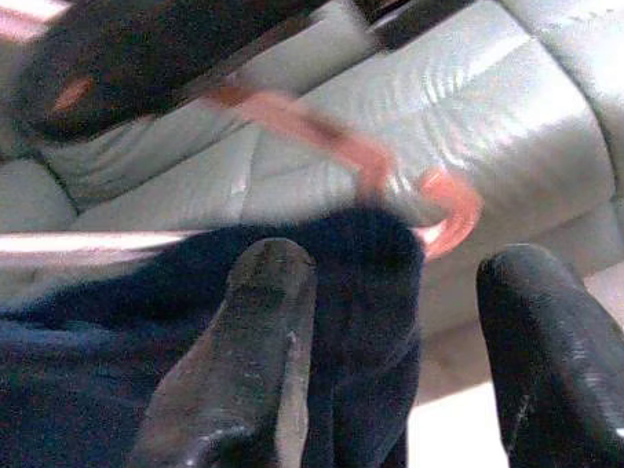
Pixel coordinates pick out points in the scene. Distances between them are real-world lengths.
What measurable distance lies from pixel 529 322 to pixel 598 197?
0.762m

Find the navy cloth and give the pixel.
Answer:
(79, 421)

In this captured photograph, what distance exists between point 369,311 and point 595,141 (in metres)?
0.700

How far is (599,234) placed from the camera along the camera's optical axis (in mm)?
820

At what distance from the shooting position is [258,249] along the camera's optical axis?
94mm

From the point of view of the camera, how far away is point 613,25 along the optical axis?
76.2 centimetres

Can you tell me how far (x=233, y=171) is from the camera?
108.2 centimetres

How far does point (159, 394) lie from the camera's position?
65 millimetres

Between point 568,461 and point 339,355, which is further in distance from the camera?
point 339,355

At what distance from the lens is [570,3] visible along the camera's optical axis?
854mm

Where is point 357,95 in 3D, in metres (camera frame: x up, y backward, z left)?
(0.248, -1.007, -0.082)

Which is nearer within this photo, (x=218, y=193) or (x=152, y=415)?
(x=152, y=415)

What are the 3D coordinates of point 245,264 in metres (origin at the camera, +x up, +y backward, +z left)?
(-0.005, -0.089, 0.010)

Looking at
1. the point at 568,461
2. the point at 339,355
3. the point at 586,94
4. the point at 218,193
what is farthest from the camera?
the point at 218,193

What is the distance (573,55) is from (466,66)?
16.9 centimetres

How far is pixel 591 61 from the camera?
0.730 metres

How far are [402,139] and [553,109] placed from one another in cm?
21.2

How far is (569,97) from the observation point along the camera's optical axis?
0.708m
